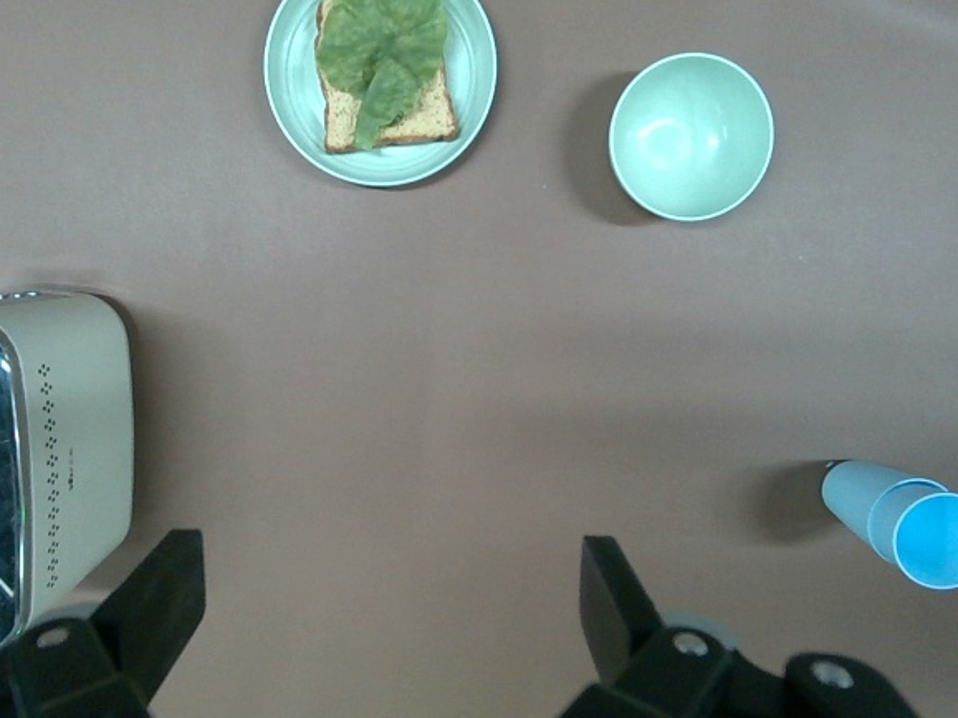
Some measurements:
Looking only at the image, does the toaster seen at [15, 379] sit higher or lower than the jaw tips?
higher
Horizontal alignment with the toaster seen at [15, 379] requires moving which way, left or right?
left
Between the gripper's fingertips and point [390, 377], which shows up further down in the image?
the gripper's fingertips
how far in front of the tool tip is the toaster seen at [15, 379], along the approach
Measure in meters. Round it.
0.26
